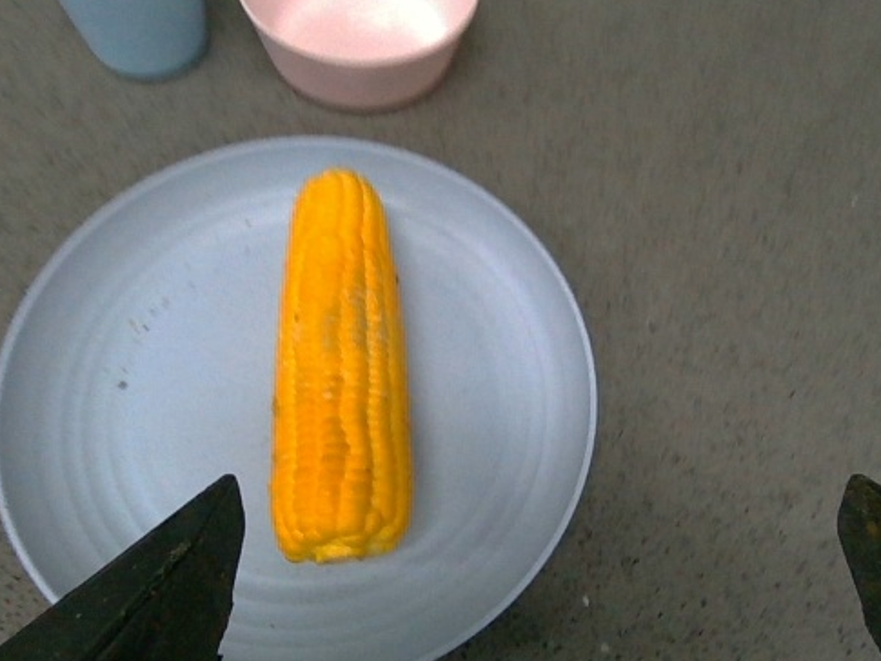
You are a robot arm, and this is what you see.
### Q: lateral offset of the corn at 340,485 from the end effector's fingertips.
5.0cm to the left

### Give the along-axis distance from the fingertip plane to the corn at 340,485.
10.3cm

